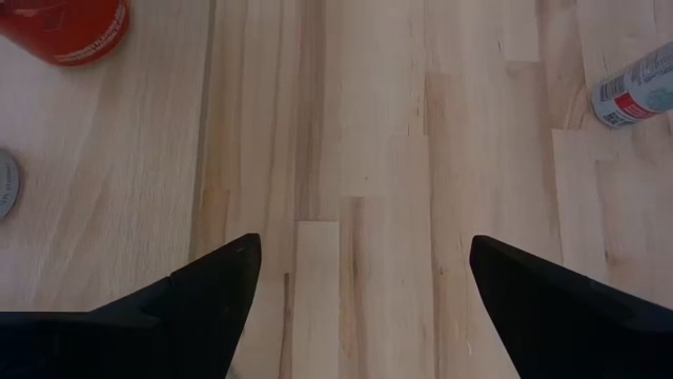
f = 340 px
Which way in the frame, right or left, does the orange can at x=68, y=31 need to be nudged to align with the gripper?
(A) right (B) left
A
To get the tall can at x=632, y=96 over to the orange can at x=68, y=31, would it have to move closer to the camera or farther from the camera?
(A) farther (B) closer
B
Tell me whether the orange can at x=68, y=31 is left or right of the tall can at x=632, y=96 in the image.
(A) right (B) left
B
